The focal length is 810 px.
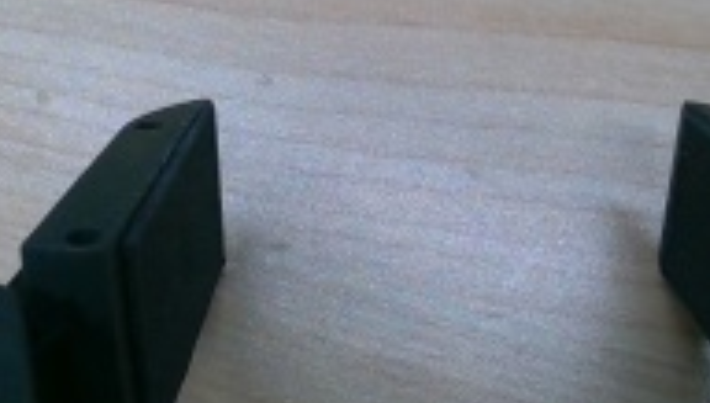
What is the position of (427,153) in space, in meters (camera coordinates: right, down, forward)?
(0.010, -0.007, 0.115)

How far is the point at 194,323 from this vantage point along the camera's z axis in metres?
0.084

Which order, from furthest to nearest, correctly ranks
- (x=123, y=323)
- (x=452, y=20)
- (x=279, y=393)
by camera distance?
(x=452, y=20) > (x=279, y=393) > (x=123, y=323)

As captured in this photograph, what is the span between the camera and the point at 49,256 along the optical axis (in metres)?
0.065

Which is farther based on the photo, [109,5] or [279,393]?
[109,5]

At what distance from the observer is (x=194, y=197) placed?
84mm

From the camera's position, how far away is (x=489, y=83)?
119 mm

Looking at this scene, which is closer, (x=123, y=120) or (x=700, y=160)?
(x=700, y=160)

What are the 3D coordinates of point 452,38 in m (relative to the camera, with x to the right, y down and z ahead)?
(0.015, -0.025, 0.123)

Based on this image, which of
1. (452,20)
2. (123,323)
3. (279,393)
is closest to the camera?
(123,323)

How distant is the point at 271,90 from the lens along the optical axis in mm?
119

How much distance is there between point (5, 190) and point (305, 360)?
0.160 feet

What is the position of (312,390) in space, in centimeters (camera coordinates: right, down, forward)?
(-0.5, 2.3, 10.1)

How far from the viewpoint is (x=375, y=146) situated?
11.5 centimetres

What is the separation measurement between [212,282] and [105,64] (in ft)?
0.140

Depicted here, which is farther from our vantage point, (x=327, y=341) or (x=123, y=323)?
(x=327, y=341)

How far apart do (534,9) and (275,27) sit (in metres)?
0.041

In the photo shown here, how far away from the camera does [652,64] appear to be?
12.0 cm

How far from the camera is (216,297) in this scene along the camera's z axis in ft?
0.352

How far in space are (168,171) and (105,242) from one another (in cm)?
1.3

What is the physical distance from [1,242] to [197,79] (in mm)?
35

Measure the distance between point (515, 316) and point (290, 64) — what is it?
0.163 feet

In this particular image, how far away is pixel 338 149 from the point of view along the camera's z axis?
0.115 m
